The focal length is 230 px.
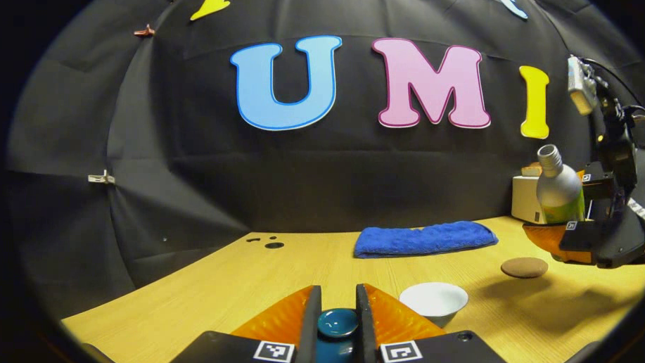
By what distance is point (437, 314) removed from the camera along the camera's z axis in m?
0.177

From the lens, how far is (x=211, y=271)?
412 mm

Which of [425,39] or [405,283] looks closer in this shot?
[405,283]

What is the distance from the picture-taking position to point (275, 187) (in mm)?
679

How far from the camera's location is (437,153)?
59.9 centimetres

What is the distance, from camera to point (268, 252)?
1.884 feet

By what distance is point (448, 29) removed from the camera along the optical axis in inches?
19.70

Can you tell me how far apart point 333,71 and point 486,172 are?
0.595 m

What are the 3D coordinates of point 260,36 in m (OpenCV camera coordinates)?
(-0.208, -0.523, 0.563)

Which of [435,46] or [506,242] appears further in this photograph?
[435,46]

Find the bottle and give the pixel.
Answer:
[558, 189]

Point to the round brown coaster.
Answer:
(523, 267)

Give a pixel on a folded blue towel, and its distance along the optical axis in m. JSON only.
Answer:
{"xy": [424, 238], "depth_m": 0.505}

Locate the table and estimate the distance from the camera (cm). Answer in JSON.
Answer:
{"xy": [228, 284], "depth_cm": 35.8}

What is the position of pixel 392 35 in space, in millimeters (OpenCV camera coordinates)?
(202, -511, 531)

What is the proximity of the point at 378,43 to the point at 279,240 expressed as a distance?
2.489ft

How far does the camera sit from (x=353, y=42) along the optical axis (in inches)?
21.63

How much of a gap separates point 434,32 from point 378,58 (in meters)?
0.246

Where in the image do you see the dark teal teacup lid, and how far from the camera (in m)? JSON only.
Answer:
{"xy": [338, 323], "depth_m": 0.094}

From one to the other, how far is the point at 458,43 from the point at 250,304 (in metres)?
0.944

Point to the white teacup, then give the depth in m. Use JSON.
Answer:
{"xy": [433, 299], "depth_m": 0.220}

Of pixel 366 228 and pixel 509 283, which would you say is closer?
pixel 509 283

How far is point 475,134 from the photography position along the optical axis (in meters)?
0.567
